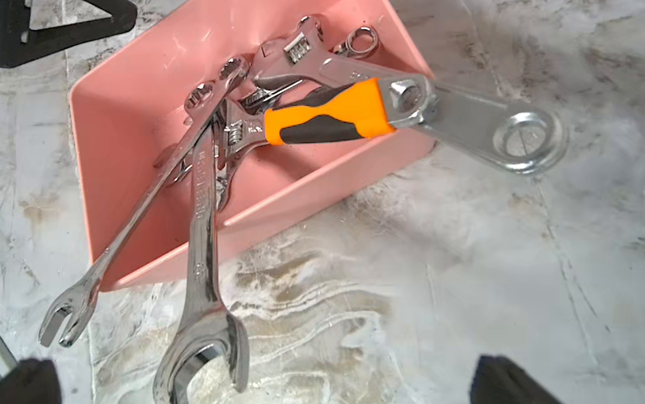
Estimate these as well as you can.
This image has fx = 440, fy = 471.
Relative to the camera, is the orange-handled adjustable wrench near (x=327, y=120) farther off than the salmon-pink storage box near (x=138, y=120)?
No.

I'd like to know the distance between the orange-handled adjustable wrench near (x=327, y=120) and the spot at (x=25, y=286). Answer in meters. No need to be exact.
0.35 meters.

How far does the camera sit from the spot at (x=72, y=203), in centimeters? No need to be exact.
40 centimeters.

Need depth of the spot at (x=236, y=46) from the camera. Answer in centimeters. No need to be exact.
34 centimeters.

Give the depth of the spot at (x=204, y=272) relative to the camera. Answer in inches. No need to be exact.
9 inches.

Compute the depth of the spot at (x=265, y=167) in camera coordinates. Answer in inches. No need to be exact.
13 inches.

